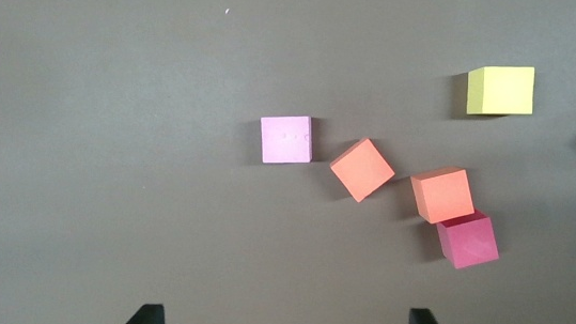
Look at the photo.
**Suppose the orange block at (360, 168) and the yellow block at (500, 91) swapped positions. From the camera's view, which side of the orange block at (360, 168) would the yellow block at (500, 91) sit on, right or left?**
left

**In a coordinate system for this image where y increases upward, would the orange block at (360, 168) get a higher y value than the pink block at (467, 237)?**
yes

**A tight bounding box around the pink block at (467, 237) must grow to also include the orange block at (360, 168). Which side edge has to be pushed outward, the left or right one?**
left

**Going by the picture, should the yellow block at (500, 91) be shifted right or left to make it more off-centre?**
right

